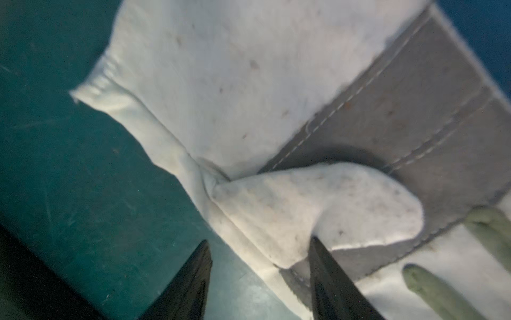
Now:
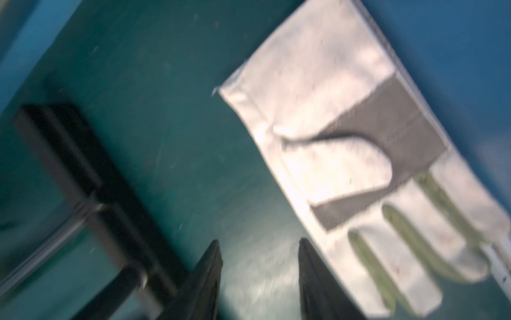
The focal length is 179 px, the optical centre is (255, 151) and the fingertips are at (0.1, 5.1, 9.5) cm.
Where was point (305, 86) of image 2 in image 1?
[236, 63]
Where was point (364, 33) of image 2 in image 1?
out of view
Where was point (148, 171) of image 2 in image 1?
[42, 229]
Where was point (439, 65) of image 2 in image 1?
out of view
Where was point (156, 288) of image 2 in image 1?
out of view
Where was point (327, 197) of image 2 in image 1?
[303, 256]
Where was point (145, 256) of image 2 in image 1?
out of view
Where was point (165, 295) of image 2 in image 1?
out of view
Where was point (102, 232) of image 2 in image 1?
out of view
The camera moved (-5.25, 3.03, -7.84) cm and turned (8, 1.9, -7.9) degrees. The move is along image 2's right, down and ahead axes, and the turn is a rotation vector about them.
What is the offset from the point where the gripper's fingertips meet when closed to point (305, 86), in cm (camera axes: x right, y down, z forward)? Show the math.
In image 1: (236, 63)
Lens distortion: small
Corrected for the turn = (236, 63) rotated by (-8, -1.9, 7.9) degrees = (241, 90)
Disparity in x = 241 - 305 = -64 px
Pixels from centre = 241 - 255 = -14 px
Depth = (focal length * move right - pixels from centre * move ahead) / disparity = (179 * (-5.25) - (-14) * (-7.84)) / (-64) = (-939.75 - 109.76) / (-64) = -1049.51 / (-64) = 16.4 cm
Right of the camera ≈ 4.6 cm
Down from the camera ≈ -5.6 cm
Offset = (right, down, depth) - fingertips = (4.6, -5.6, 16.4) - (0.1, 5.1, 9.5) = (4.5, -10.7, 6.9) cm
Between the fingers? no
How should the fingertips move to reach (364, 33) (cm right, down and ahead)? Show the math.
In image 1: out of view, so can't triangulate
Depth ≈ 14.5 cm
Right of the camera ≈ 8.9 cm
Down from the camera ≈ -8.9 cm
Offset = (right, down, depth) - fingertips = (8.9, -8.9, 14.5) - (0.1, 5.1, 9.5) = (8.8, -14.0, 5.0) cm
Between the fingers? no
